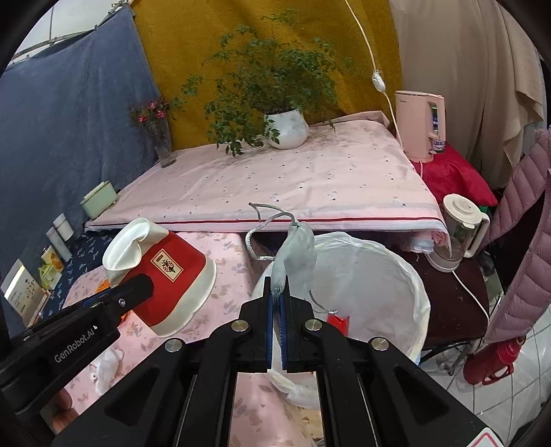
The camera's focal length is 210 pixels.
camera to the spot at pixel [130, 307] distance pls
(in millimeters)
It's about 107 mm away.
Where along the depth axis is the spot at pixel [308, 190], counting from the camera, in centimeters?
It's about 46.1 cm away.
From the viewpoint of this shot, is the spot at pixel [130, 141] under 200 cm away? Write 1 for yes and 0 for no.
1
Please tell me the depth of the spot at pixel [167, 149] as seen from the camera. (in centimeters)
104.0 cm or so.
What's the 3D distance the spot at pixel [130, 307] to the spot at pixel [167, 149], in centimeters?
approx 118.9 cm
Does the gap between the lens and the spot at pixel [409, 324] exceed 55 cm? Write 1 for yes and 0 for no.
0
